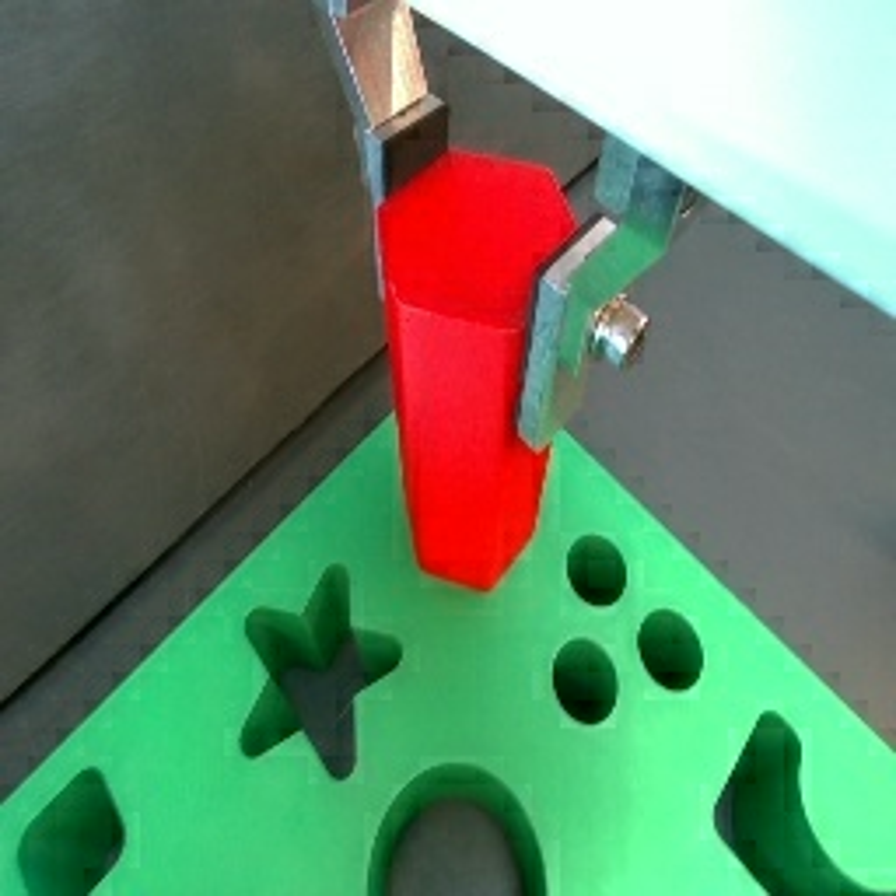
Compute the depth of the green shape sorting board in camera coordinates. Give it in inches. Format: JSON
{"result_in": 7.0}

